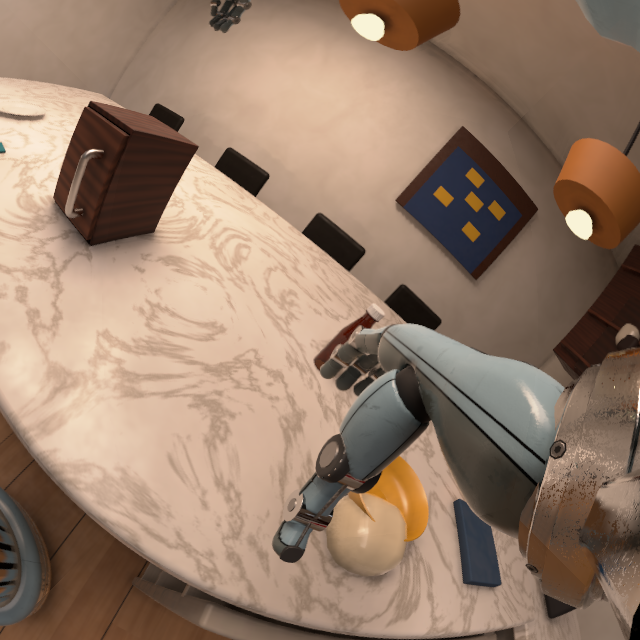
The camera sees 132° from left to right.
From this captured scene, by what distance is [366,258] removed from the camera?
2.002 m

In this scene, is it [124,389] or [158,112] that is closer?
[124,389]

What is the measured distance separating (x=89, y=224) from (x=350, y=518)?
23.76 inches

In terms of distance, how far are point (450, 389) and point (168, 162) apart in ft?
1.828

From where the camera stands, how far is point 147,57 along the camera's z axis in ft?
4.987

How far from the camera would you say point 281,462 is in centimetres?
34.8

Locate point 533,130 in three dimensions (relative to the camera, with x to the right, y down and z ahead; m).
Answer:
(1.655, -1.469, 1.335)

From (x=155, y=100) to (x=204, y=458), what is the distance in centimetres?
303.4

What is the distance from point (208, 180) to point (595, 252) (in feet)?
9.773

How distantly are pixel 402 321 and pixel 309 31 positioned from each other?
7.763 ft

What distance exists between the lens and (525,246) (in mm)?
1706

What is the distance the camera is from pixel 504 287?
6.105ft

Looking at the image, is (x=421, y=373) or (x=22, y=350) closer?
(x=421, y=373)

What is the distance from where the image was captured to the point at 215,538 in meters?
0.211

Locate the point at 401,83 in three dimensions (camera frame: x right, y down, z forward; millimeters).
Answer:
(594, -1725, 1445)

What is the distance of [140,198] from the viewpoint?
410 mm

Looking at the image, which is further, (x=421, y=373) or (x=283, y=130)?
(x=283, y=130)

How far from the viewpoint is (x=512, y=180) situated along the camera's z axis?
4.949 ft

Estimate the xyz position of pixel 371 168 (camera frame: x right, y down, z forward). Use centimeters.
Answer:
(36.6, -107.6, 174.9)

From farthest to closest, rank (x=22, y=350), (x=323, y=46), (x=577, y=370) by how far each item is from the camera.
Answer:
1. (x=323, y=46)
2. (x=577, y=370)
3. (x=22, y=350)

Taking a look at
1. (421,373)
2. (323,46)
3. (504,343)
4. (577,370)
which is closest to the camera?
(421,373)

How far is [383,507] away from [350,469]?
299mm

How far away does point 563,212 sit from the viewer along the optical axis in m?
0.645
